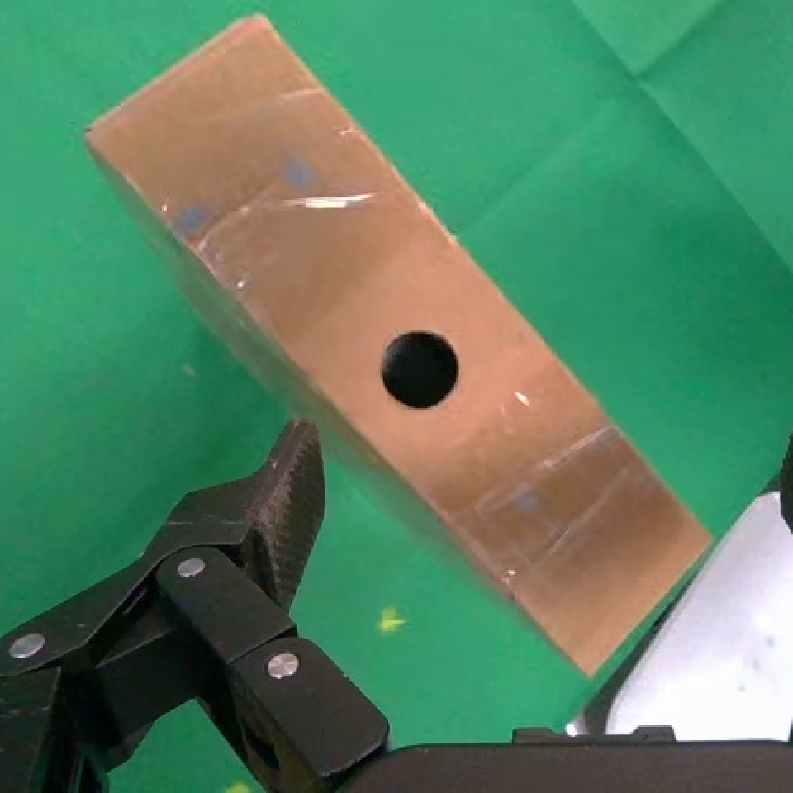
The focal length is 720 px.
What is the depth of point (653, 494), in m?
0.200
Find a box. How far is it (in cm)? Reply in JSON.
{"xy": [331, 280], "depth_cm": 17.9}
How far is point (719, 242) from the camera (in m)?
0.499
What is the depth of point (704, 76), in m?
0.495
